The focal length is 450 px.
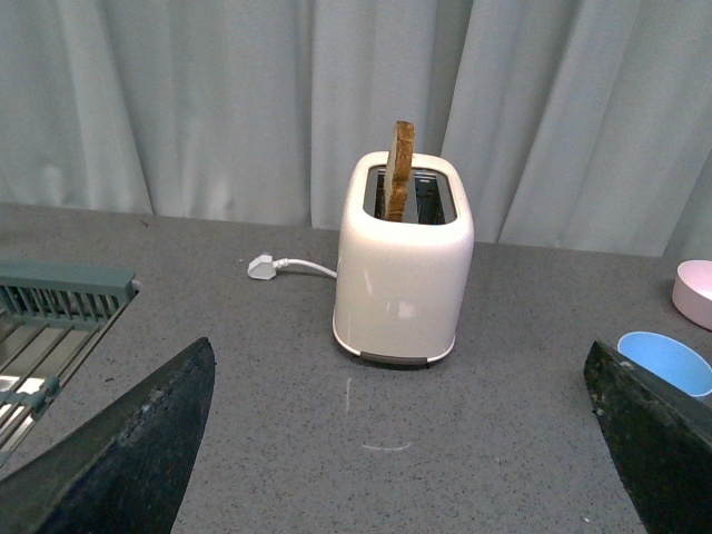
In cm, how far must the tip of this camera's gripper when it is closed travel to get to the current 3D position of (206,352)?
4.2

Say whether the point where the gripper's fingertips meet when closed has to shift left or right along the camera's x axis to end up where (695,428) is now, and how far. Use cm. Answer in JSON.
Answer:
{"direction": "right", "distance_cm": 4.6}

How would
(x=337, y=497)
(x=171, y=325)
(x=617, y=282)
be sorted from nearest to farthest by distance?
(x=337, y=497) < (x=171, y=325) < (x=617, y=282)

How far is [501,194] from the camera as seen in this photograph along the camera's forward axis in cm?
68.3

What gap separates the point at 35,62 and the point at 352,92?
0.457 meters

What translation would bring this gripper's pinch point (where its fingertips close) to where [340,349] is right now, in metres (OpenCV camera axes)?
(-0.025, 0.064, 0.397)

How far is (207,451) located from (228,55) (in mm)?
501

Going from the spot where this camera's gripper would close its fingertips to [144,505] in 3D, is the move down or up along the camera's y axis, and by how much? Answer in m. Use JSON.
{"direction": "down", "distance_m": 0.017}

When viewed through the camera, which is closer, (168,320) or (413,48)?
(168,320)

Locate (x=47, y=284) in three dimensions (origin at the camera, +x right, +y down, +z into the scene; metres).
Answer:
(-0.399, 0.014, 0.569)

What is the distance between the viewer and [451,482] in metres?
0.375

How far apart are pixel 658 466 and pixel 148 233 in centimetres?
72.9

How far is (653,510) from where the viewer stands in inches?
3.11

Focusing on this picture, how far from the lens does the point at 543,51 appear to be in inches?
22.52

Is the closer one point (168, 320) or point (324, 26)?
point (168, 320)

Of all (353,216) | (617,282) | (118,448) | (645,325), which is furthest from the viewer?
(617,282)

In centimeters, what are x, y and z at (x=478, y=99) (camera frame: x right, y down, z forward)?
(16.6, -23.5, 59.6)

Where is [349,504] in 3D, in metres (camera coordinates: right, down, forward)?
(-0.004, 0.185, 0.355)

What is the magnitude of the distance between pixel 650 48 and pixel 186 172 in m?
0.675

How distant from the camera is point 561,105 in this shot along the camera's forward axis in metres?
0.580

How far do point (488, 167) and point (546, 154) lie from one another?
0.264 feet

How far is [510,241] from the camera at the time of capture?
2.357 feet

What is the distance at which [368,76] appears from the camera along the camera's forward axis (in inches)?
23.65

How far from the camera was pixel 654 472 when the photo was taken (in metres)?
0.078

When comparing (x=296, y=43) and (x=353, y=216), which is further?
(x=296, y=43)

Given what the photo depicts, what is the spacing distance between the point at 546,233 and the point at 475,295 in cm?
19.6

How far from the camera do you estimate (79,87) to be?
632 mm
